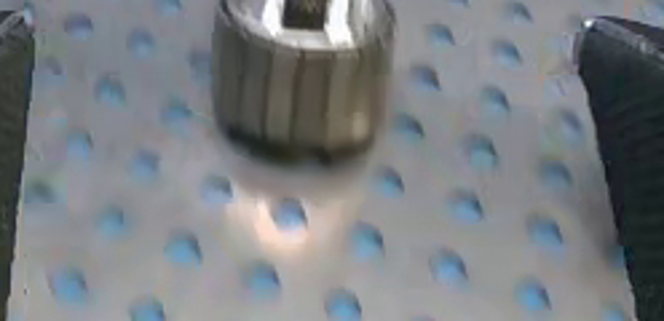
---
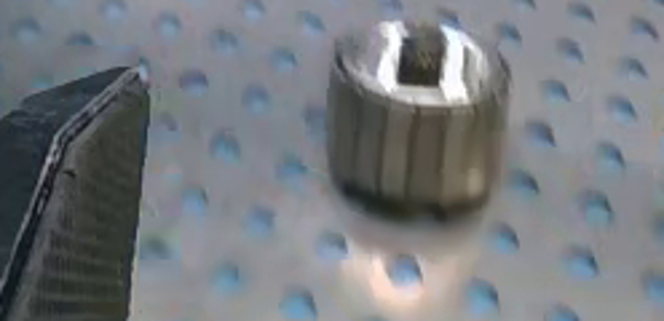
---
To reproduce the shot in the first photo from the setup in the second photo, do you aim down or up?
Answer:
Down
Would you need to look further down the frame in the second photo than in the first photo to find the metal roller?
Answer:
Yes
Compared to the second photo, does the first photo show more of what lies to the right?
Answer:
Yes
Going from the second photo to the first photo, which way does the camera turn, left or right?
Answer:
Right
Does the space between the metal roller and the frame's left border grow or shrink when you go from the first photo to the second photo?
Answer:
Grow
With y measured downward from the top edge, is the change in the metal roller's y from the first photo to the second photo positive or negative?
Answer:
Positive
